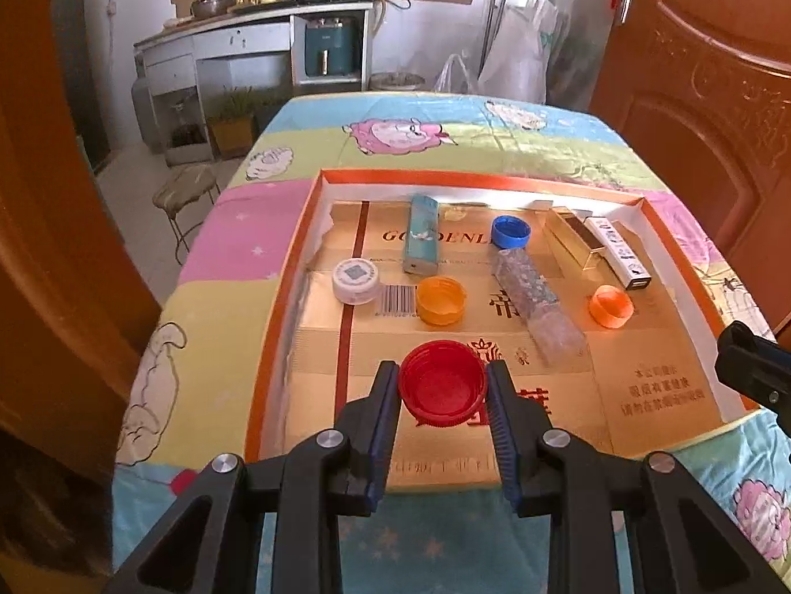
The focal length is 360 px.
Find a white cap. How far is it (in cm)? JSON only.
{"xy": [356, 280], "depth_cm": 20.4}
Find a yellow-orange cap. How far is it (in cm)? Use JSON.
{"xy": [441, 300], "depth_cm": 20.6}
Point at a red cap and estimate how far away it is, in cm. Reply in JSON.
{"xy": [441, 389], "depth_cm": 11.5}
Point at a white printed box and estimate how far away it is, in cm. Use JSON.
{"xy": [618, 251], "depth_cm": 26.2}
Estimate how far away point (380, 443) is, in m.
0.079
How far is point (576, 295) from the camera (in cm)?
23.9
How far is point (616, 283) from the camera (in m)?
0.253
